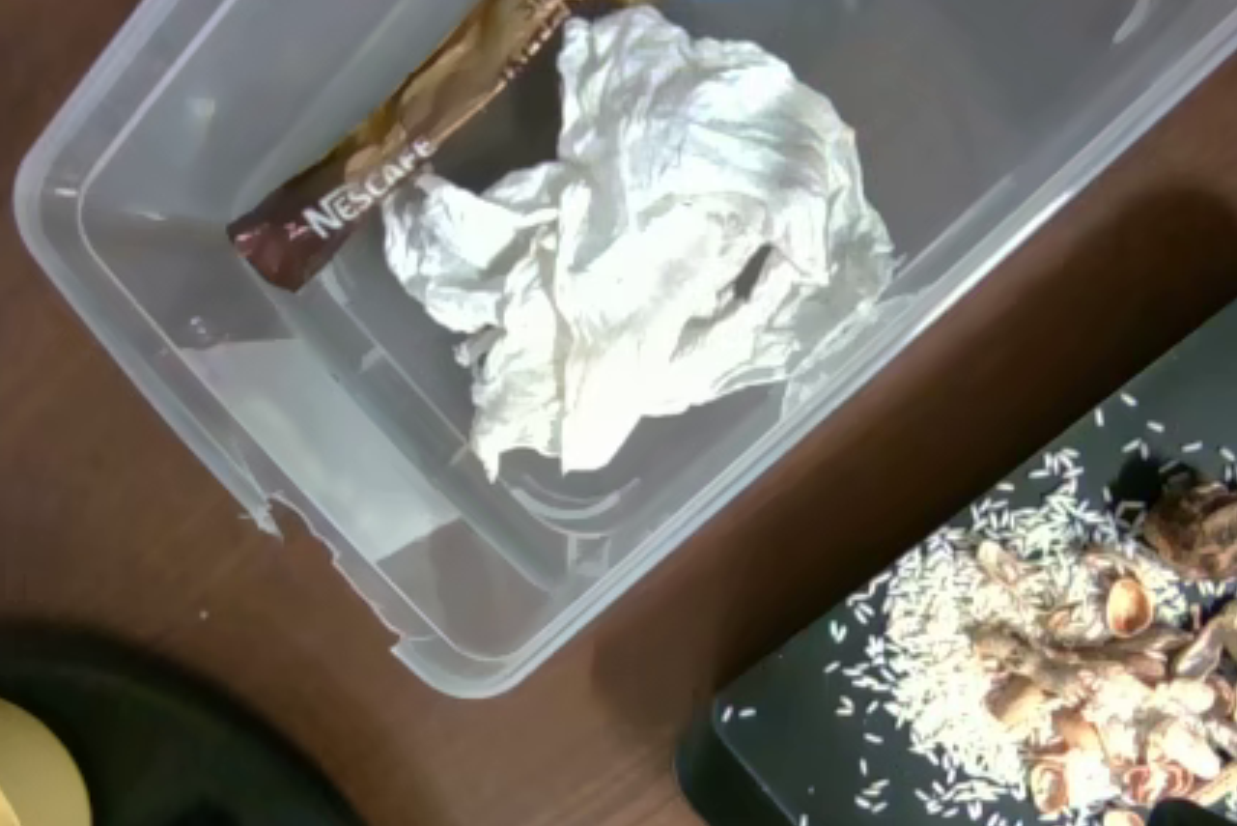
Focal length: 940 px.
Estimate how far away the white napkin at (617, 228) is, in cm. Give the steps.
Actual size ~ 14.5 cm
Edges: (434, 317), (838, 122)
Size in pixels = sqrt((838 - 434)**2 + (317 - 122)**2) = 449 px
Distance from the camera = focal length * actual size / size in pixels = 940 * 14.5 / 449 = 30.4 cm
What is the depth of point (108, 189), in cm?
25.5
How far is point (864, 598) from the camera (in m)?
0.33
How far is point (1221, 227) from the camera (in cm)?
30.3
